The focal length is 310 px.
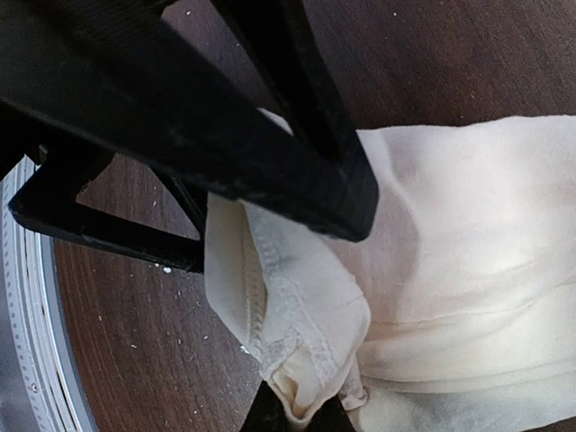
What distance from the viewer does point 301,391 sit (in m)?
0.062

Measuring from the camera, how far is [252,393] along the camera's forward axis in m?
0.106

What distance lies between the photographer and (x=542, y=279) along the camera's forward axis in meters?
0.065

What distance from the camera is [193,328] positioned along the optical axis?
0.119 metres

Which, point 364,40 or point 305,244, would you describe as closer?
point 305,244

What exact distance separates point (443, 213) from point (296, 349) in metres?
0.053

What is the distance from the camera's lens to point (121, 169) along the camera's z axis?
5.77 inches

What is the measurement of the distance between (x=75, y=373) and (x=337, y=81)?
244mm

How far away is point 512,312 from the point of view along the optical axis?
2.67 inches

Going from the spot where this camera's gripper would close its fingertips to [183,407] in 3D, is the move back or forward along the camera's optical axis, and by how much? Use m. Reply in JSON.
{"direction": "forward", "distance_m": 0.027}

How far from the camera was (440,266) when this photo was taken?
3.03 inches

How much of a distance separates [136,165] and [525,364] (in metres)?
0.181

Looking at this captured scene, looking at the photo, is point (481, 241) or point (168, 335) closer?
point (481, 241)

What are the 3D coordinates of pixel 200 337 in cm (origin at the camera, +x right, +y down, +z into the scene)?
(-3.9, 5.2, 11.7)

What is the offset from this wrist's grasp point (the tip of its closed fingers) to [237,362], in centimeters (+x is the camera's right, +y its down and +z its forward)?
(-2.4, 0.4, 1.8)

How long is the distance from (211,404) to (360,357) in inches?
2.98

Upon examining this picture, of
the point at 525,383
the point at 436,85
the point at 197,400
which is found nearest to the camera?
the point at 525,383

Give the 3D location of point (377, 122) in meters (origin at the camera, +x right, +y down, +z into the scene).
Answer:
(0.029, -0.031, 0.097)

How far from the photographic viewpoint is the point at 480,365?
2.74 inches

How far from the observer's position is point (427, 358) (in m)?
0.076

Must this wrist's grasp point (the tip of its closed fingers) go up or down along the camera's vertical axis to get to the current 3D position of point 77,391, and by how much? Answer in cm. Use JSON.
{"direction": "down", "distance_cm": 7.6}

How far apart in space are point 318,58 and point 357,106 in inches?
1.96

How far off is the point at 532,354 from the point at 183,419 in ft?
0.485

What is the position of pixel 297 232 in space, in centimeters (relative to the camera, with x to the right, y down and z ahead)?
(0.1, 0.4, 6.8)

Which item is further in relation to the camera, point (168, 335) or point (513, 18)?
point (168, 335)

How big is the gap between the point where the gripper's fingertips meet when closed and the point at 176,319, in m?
0.062

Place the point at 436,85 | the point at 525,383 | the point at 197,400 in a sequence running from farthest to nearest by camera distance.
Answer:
the point at 197,400 → the point at 436,85 → the point at 525,383
